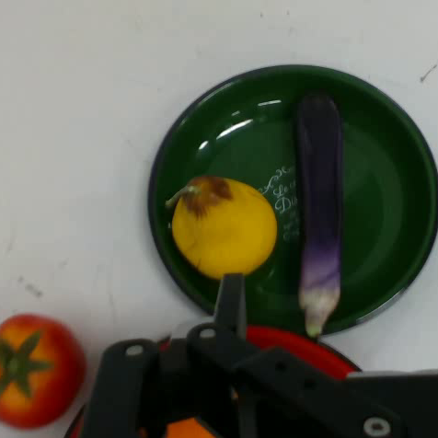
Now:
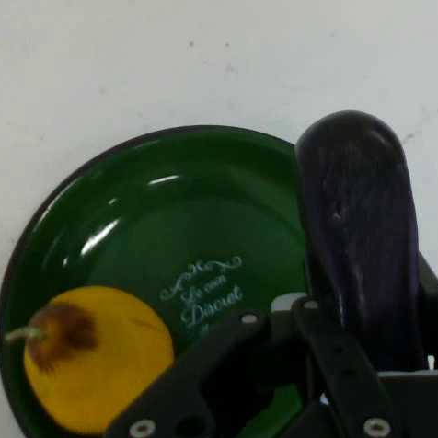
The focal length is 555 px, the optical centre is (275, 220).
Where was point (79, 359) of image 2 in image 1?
[223, 206]
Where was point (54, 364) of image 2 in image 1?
[207, 209]
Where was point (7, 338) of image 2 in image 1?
[167, 203]
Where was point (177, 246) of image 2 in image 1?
[265, 157]
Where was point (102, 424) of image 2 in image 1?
[235, 262]
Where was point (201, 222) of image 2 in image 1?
[281, 139]
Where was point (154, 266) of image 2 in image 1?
[250, 173]
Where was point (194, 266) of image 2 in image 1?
[280, 170]
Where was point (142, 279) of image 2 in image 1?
[242, 182]
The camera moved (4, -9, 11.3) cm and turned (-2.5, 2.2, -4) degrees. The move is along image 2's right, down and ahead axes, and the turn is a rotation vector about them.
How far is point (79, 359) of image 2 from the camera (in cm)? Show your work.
Same point in image 1: (223, 206)
Lens distortion: small
Corrected for the turn = (223, 206) rotated by (2.5, -2.2, 4) degrees = (203, 177)
Shift in y = 177 − 359 = -182 px
Pixels from centre = 177 − 220 = -43 px
Depth = (focal length × move down − pixels from centre × move ahead) ÷ shift = (555 × (-9) − (-43) × 11.3) ÷ (-182) = (-4995 − (-485.9)) ÷ (-182) = -4509.1 ÷ (-182) = 24.8 cm
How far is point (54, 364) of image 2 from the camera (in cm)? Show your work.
Same point in image 1: (207, 209)
Lens distortion: small
Corrected for the turn = (207, 209) rotated by (2.5, -2.2, 4) degrees = (187, 179)
Shift in y = 179 − 364 = -185 px
Pixels from centre = 179 − 220 = -41 px
Depth = (focal length × move down − pixels from centre × move ahead) ÷ shift = (555 × (-9) − (-41) × 11.3) ÷ (-185) = (-4995 − (-463.3)) ÷ (-185) = -4531.7 ÷ (-185) = 24.5 cm
